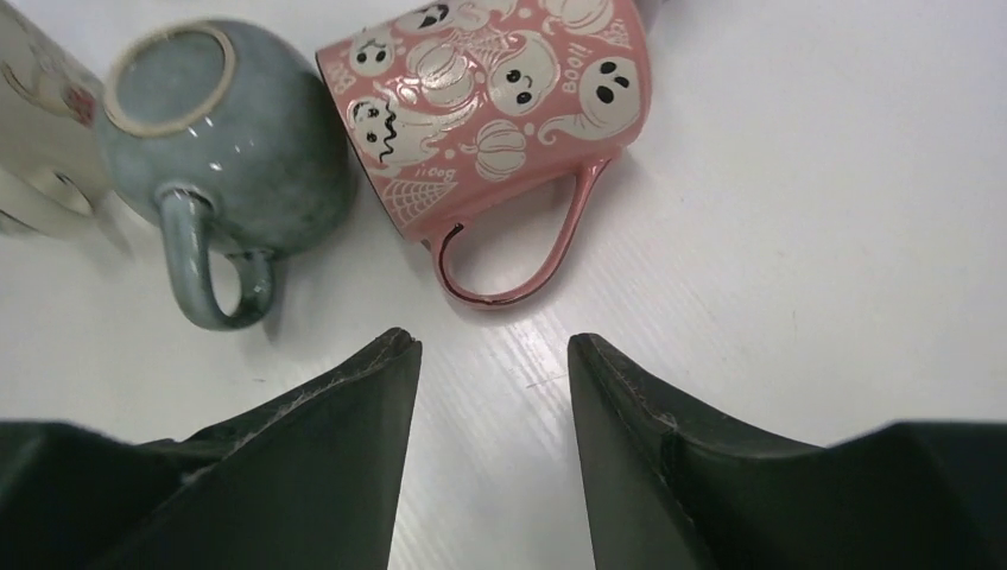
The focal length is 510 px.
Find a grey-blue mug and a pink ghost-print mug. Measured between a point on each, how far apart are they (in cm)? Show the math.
Grey-blue mug: pixel (219, 125), depth ≈ 18.5 cm
Pink ghost-print mug: pixel (491, 89), depth ≈ 18.3 cm
Gap across the image ≈ 10.0 cm
Depth gap = 18.5 − 18.3 = 0.2 cm
Total distance = √(gap across the image² + depth gap²) = √(10.0² + 0.2²) = 10.0 cm
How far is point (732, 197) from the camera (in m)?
0.244
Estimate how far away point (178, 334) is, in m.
0.251
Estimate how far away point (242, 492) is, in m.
0.052
